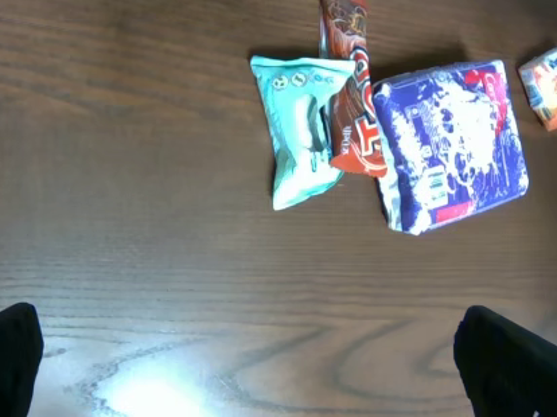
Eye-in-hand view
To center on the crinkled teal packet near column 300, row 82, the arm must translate right.
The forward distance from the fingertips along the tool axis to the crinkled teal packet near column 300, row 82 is 27 cm.
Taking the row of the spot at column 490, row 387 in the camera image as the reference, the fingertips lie above it.
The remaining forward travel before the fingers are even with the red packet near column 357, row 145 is 24 cm.
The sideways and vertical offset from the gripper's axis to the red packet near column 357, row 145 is 9 cm right and 6 cm down.
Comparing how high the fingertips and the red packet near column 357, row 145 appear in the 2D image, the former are lower.
